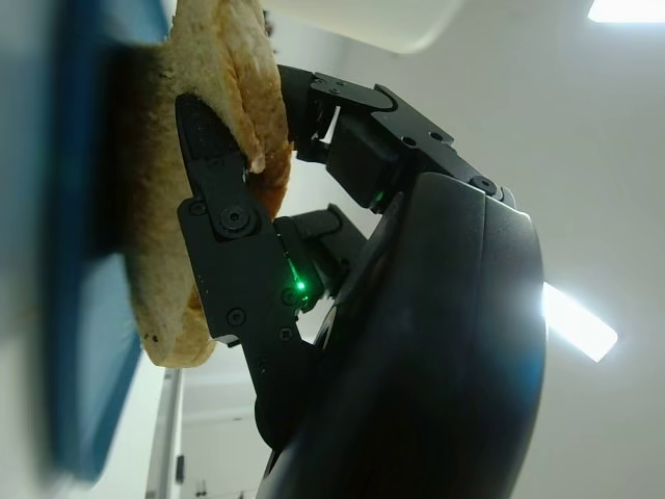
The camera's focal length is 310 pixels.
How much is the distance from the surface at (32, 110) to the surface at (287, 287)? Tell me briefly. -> roughly 7.4 cm
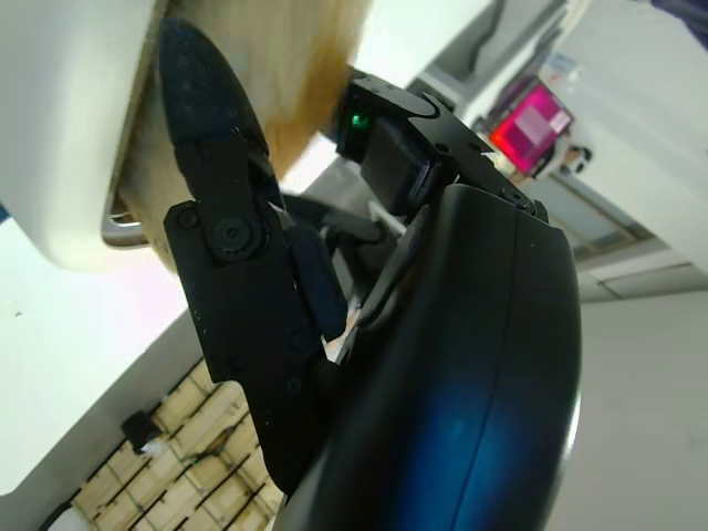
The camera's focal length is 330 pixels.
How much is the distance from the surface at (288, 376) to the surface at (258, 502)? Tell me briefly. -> roughly 338.3 cm
